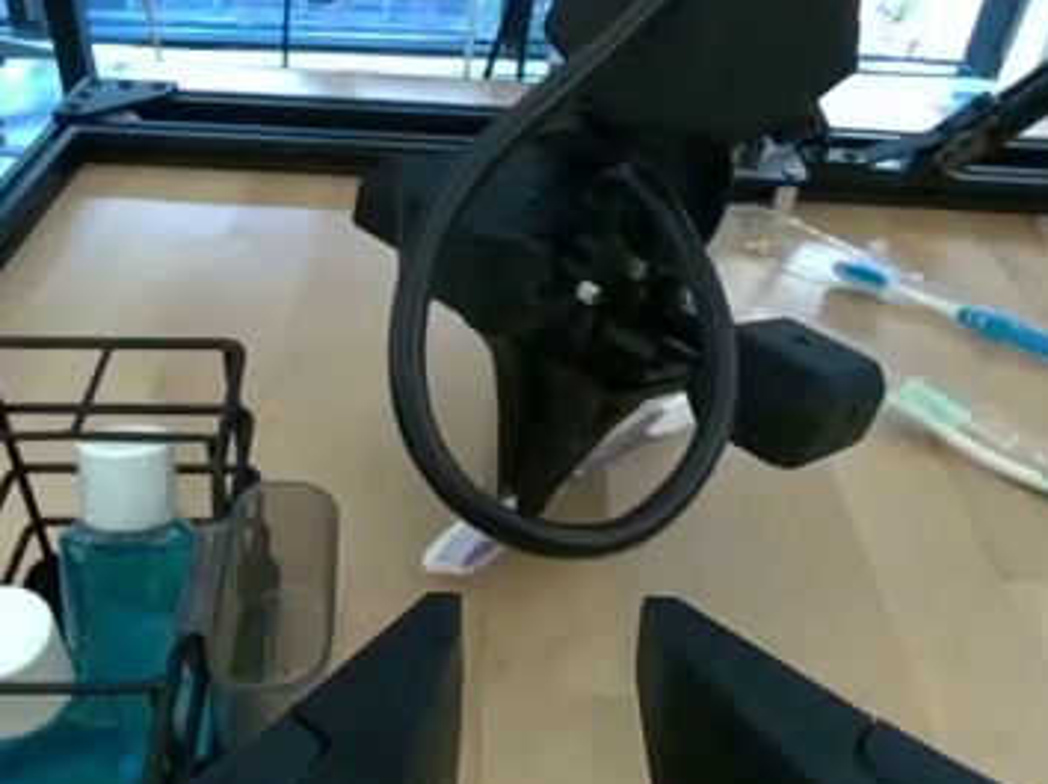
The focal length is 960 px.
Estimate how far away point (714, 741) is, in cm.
8.1
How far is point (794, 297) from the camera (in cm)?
48.5
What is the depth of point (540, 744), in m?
0.284
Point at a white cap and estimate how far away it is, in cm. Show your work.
Position in the image: (131, 504)
Edges: (80, 488), (174, 483)
Span in the image = sqrt((174 - 80)^2 + (488 - 483)^2) = 94 px
Actual span ≈ 2.2 cm
Depth = focal length * actual span / span in the image = 960 * 2.2 / 94 = 22.5 cm
